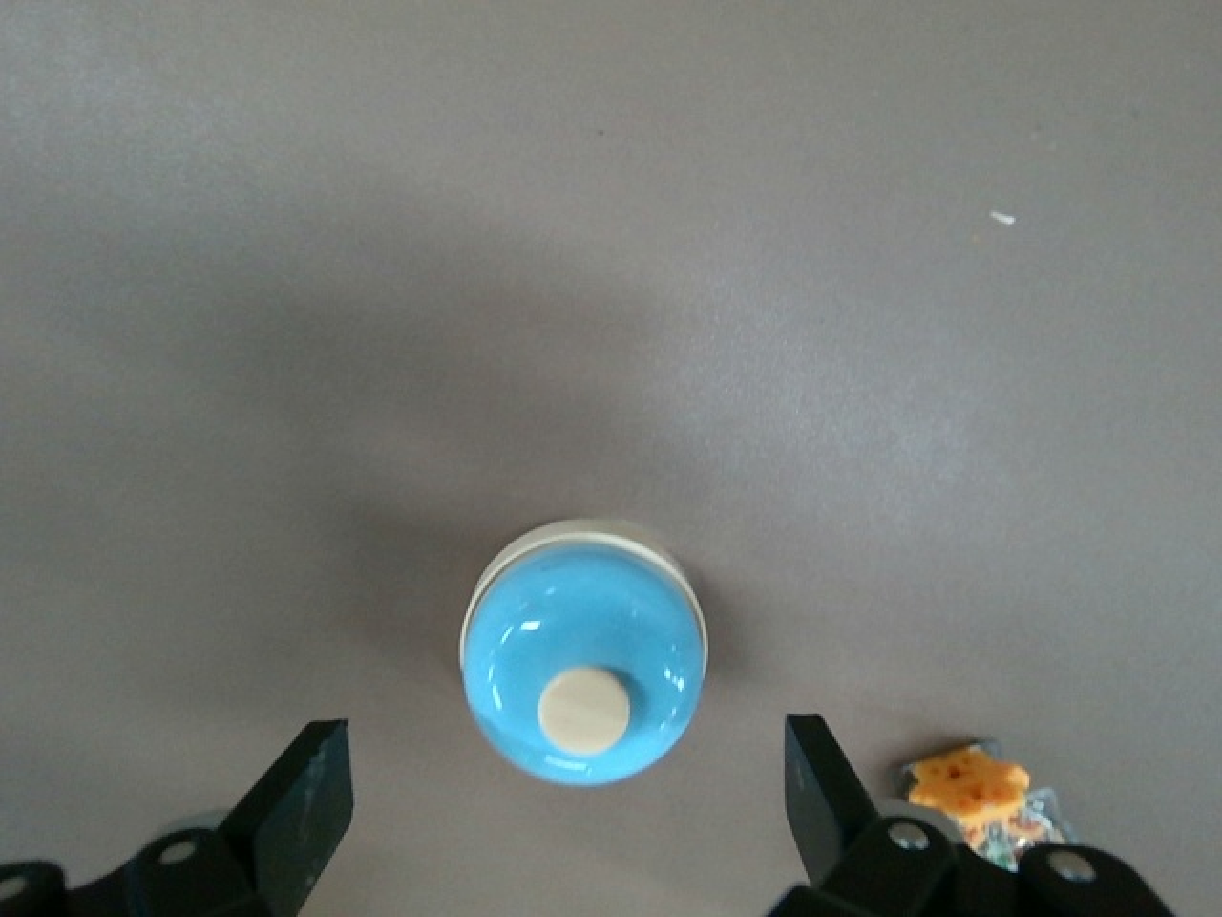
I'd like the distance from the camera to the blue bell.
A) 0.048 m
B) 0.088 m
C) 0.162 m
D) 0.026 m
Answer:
C) 0.162 m
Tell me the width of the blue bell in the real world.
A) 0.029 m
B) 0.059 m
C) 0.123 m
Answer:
B) 0.059 m
